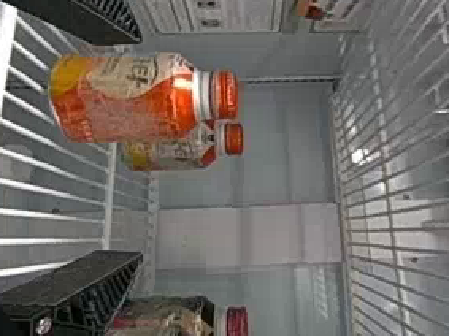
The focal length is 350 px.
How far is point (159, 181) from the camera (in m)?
0.520
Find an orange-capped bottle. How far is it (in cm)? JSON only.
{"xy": [124, 97], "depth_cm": 23.2}
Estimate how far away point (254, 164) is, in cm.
53.8
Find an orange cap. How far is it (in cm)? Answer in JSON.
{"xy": [224, 80], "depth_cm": 25.9}
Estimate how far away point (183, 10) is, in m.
0.362
